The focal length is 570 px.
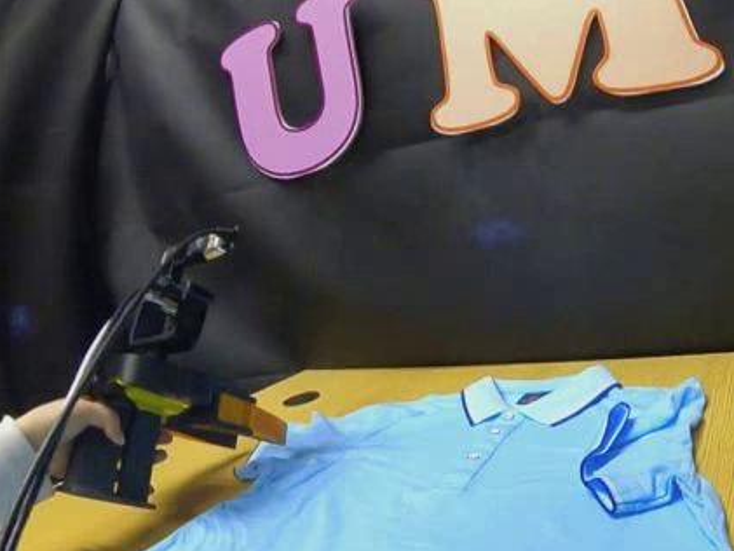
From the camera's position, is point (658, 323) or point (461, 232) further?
point (461, 232)

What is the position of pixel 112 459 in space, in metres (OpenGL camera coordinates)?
(-0.199, -0.136, -0.360)

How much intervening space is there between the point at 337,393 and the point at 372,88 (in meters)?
0.457

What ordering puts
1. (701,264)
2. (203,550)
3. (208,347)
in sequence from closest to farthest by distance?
1. (203,550)
2. (701,264)
3. (208,347)

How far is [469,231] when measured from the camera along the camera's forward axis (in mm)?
690

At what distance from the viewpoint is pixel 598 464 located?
0.341 meters

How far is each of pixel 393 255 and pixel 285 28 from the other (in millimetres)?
436

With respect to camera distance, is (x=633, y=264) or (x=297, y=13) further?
(x=297, y=13)

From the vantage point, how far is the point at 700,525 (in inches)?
9.53

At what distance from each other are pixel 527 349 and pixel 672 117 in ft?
1.210

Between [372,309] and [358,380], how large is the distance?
11.5cm

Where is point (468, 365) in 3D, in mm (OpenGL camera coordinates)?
(135, -138, -743)

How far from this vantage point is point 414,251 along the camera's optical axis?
74.0 centimetres

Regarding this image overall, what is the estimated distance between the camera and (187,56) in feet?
2.986

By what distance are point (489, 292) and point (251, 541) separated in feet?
1.483

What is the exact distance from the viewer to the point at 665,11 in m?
0.504

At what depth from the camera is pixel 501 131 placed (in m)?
0.642

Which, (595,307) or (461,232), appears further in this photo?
(461,232)

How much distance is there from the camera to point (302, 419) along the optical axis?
0.649 meters

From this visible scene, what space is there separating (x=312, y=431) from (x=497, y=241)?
33.3 centimetres

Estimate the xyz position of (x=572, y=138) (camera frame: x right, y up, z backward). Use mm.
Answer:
(223, 182, -593)

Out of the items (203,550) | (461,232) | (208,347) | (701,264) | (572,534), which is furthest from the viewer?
(208,347)

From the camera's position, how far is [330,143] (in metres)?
0.766
